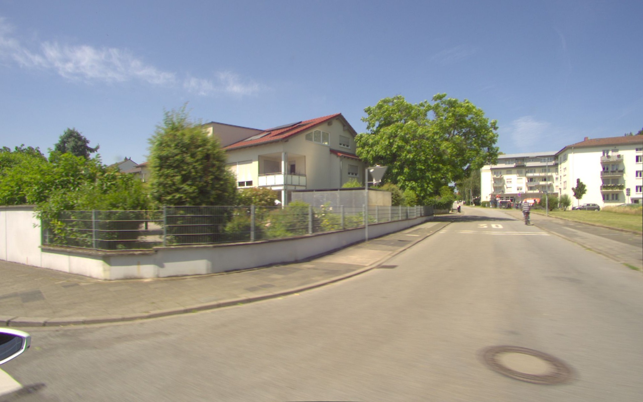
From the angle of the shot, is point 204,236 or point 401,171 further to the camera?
point 401,171

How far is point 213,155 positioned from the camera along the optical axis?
25.6ft

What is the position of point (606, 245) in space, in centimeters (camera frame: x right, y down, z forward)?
(1074, 138, 1240)

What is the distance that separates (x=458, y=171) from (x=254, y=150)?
2155 cm

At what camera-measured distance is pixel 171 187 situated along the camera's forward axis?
7378 mm

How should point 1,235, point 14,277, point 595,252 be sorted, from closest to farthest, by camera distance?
point 14,277 → point 1,235 → point 595,252

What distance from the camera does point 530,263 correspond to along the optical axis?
28.8 feet

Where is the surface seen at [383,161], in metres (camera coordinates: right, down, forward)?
(6.54, -4.57, 34.67)

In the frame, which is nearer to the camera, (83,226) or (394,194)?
(83,226)

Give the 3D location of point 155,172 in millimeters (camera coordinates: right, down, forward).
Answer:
(-3699, -742, 7333)

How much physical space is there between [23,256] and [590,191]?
8514 cm

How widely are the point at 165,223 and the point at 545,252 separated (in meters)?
11.4

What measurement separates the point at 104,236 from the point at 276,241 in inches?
157

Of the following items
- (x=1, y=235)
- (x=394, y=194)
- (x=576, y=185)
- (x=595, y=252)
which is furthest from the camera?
(x=576, y=185)

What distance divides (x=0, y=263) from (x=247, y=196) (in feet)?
22.8

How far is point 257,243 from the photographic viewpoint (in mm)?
8004

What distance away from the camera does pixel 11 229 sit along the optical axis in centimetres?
942

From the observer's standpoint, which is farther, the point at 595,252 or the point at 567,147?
the point at 567,147

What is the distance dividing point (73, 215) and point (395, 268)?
7929mm

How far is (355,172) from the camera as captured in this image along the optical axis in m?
32.8

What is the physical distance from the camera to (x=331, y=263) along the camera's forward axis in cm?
911

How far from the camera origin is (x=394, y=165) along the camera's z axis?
1248 inches

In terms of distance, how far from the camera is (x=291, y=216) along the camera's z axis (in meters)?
11.2
